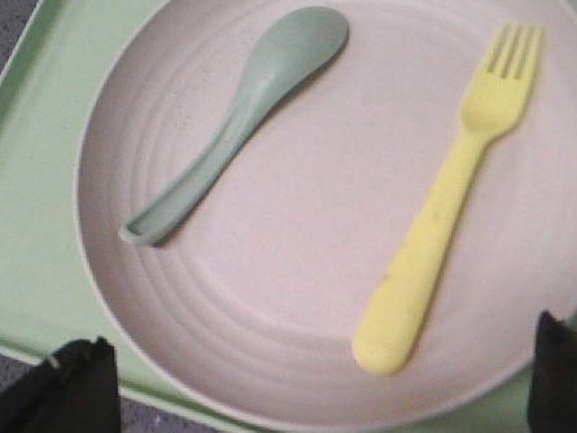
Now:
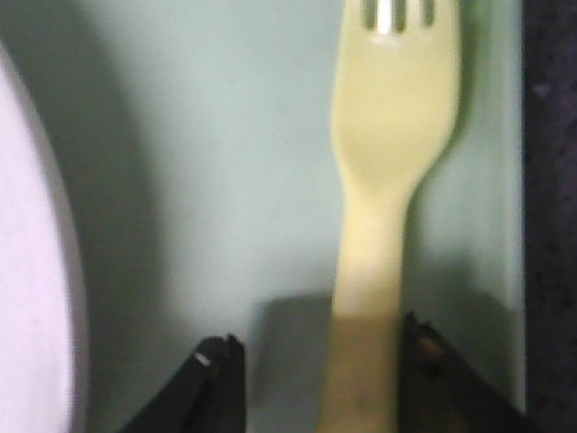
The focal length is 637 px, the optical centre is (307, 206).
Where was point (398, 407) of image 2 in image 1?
on the gripper
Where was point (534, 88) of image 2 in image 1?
out of view
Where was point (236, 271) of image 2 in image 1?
out of view
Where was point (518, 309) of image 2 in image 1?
out of view
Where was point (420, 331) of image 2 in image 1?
on the gripper
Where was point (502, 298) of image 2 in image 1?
out of view
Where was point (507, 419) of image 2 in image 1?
on the gripper
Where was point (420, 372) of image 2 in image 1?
on the gripper
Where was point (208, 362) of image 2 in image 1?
on the gripper
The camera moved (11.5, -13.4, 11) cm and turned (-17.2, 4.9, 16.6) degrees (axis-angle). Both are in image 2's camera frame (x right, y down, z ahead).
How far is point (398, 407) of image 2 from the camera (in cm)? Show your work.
In image 1: it moves with the camera, so can't triangulate
Depth by eye: about 11.8 cm
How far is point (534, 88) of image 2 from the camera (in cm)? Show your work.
In image 1: out of view, so can't triangulate
Depth by eye: about 12.7 cm
